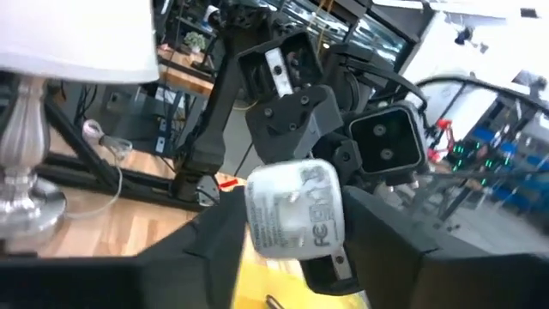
- I'd like the distance from the camera to the spot at pixel x=58, y=64.
- approximately 9.0 inches
- Estimate the camera's range to the spot at pixel x=217, y=184.
- approximately 25.7 inches
- i need the depth for the spot at pixel x=260, y=275
- approximately 18.4 inches
- Depth of the spot at pixel x=111, y=240 from the viewer?
- approximately 17.5 inches
- Give an estimate of the distance between the spot at pixel x=58, y=64 and the spot at pixel x=217, y=184.
- approximately 17.7 inches
- depth from camera for the spot at pixel x=45, y=226
- approximately 15.1 inches
- What's farther from the viewpoint: the spot at pixel x=321, y=193 or the spot at pixel x=93, y=124?
- the spot at pixel x=93, y=124
- In three-dimensional space, how far apart are the spot at pixel x=93, y=124 and the spot at pixel x=321, y=193?
- approximately 26.5 inches
